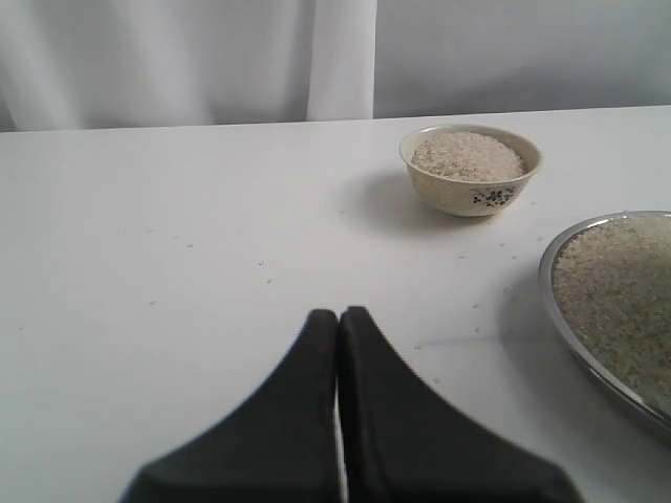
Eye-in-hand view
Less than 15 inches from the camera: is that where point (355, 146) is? nope
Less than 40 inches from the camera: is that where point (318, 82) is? yep
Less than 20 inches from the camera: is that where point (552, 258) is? yep
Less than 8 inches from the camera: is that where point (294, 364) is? yep
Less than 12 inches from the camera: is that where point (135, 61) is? nope
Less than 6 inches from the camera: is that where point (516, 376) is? nope
